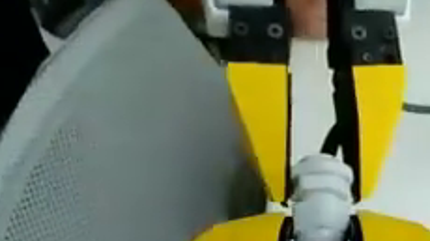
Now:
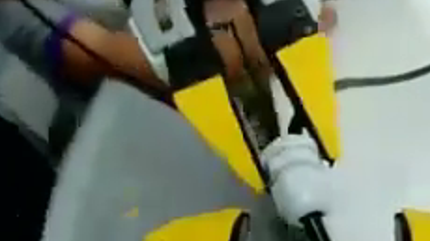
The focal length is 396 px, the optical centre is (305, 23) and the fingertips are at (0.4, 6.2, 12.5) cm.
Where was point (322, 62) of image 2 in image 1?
[394, 95]
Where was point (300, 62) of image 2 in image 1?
[372, 86]
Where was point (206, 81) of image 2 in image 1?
[270, 65]
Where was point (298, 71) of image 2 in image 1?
[366, 96]
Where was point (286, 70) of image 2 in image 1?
[356, 88]
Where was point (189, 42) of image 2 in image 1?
[264, 11]
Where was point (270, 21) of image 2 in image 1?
[356, 29]
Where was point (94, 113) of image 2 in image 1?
[114, 8]
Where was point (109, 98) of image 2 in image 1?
out of view
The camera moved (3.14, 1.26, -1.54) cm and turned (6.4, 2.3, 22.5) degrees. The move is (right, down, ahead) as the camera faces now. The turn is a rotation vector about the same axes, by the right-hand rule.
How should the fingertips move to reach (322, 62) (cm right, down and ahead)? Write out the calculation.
Same point in image 1: (394, 95)
Lens distortion: small
With the camera's turn undone = (394, 95) rotated by (-6.4, -2.3, -22.5) degrees = (409, 102)
Parallax in x = 409 − 322 = 87 px
Pixels from centre = 409 − 305 = 104 px
Depth = (focal length × move right − pixels from centre × move ahead) ÷ parallax = (396 × 3.14 − 104 × (-1.54)) ÷ 87 = (1243.44 − (-160.16)) ÷ 87 = 1403.6 ÷ 87 = 16.1 cm
Right of the camera = (x − centre x) × depth ÷ focal length = (322 − 305) × 16.1 ÷ 396 = 0.7 cm
Down from the camera = (y − centre y) × depth ÷ focal length = (62 − 23) × 16.1 ÷ 396 = 1.6 cm
From the fingertips = (right, down, depth) − fingertips = (0.7, 1.6, 16.1) − (0.4, 6.2, 12.5) = (0.3, -4.6, 3.6) cm
Is that point where the fingertips would close? no
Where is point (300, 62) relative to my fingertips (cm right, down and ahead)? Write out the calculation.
Same point in image 1: (372, 86)
Lens distortion: small
With the camera's turn undone = (372, 86) rotated by (-6.4, -2.3, -22.5) degrees = (385, 102)
Parallax in x = 385 − 300 = 85 px
Pixels from centre = 385 − 305 = 80 px
Depth = (focal length × move right − pixels from centre × move ahead) ÷ parallax = (396 × 3.14 − 80 × (-1.54)) ÷ 85 = (1243.44 − (-123.2)) ÷ 85 = 1366.64 ÷ 85 = 16.1 cm
Right of the camera = (x − centre x) × depth ÷ focal length = (300 − 305) × 16.1 ÷ 396 = -0.2 cm
Down from the camera = (y − centre y) × depth ÷ focal length = (62 − 23) × 16.1 ÷ 396 = 1.6 cm
From the fingertips = (right, down, depth) − fingertips = (-0.2, 1.6, 16.1) − (0.4, 6.2, 12.5) = (-0.6, -4.6, 3.6) cm
Is that point where the fingertips would close? no
